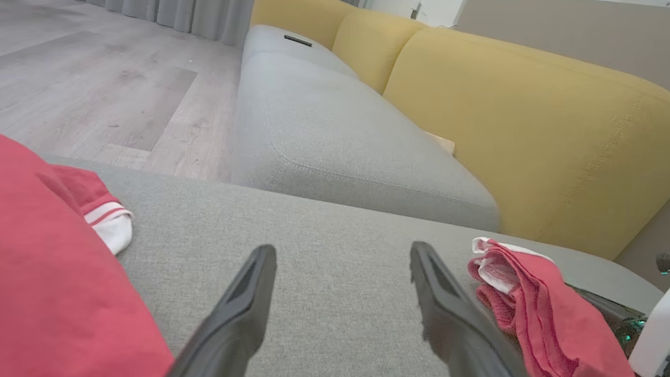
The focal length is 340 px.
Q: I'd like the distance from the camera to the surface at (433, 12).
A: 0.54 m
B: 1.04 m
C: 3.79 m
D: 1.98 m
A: D: 1.98 m
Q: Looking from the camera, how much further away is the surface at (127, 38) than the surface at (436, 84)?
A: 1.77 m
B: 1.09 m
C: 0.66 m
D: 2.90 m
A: B: 1.09 m
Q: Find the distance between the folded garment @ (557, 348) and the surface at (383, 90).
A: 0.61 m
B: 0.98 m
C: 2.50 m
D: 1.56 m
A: D: 1.56 m
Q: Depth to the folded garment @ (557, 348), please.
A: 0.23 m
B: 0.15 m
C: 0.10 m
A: A: 0.23 m
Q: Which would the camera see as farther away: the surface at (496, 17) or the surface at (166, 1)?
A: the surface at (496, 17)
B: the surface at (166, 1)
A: B: the surface at (166, 1)
